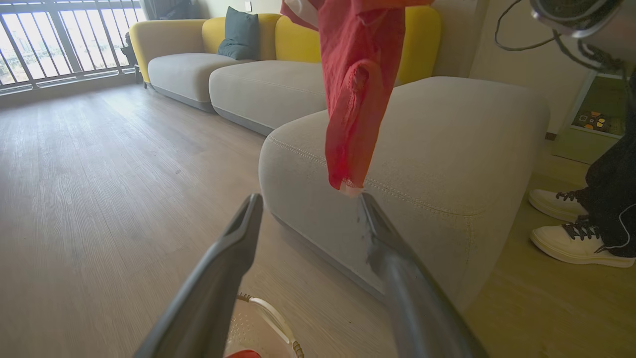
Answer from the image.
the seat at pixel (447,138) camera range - 51.7cm.
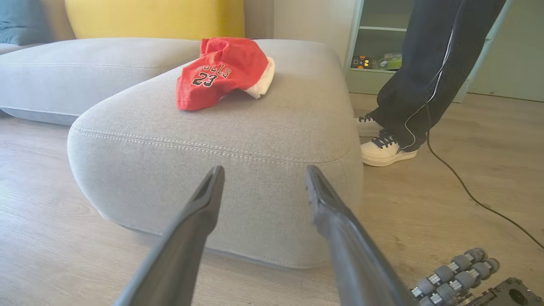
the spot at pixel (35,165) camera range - 78.6cm.
